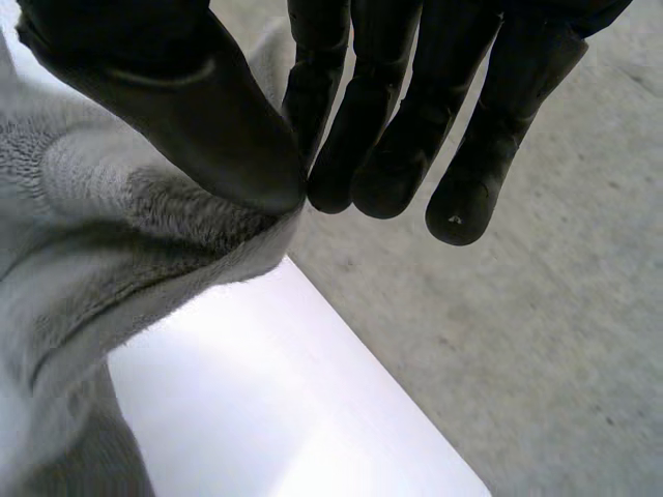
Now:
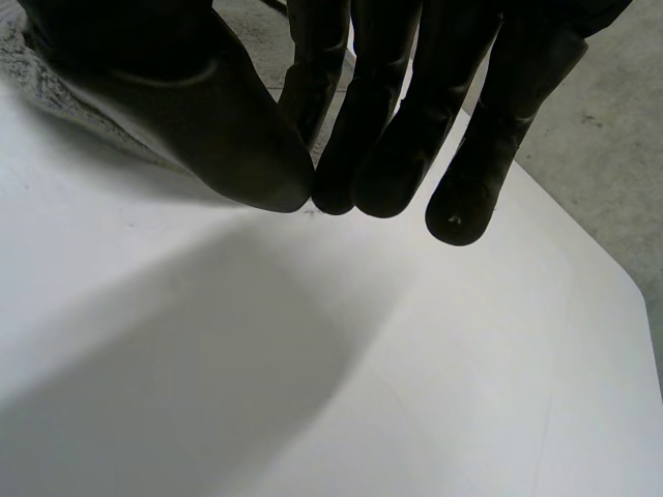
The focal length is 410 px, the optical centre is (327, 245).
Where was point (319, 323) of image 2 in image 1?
out of view
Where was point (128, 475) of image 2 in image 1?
out of view
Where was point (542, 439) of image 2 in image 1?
out of view
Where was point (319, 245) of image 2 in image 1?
out of view
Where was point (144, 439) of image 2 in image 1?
out of view
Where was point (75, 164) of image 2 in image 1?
out of view
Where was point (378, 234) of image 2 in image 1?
out of view
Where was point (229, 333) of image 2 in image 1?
out of view
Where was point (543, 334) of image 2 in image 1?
out of view
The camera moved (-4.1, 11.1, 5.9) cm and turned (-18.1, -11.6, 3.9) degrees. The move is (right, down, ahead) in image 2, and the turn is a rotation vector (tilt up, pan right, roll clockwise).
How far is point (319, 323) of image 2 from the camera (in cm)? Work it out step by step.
Match in image 1: out of view, so can't triangulate
Depth by eye ≈ 19.3 cm
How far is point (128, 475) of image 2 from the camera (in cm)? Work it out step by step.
Match in image 1: out of view, so can't triangulate
Depth by eye ≈ 11.6 cm
